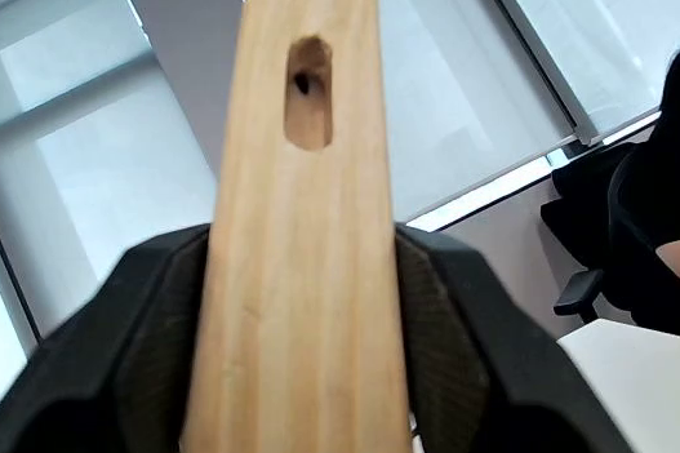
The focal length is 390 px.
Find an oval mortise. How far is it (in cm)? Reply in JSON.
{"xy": [310, 127], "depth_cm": 8.6}
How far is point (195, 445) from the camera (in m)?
0.07
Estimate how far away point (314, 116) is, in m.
0.09
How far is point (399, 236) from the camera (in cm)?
7.8
